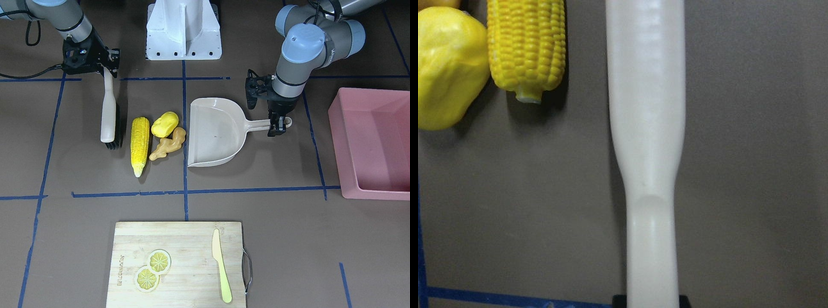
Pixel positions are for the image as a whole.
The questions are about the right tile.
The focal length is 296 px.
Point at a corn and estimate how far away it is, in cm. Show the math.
Position in the image: (527, 45)
Opposite edges: (488, 51), (565, 51)
Span in pixels = 565 - 488 = 77 px
Physical span ≈ 4.9 cm
Depth = focal length · physical span / span in pixels = 296 · 4.9 / 77 = 18.8 cm
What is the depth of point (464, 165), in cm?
25.2
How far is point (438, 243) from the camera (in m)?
0.264
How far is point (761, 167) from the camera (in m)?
0.207
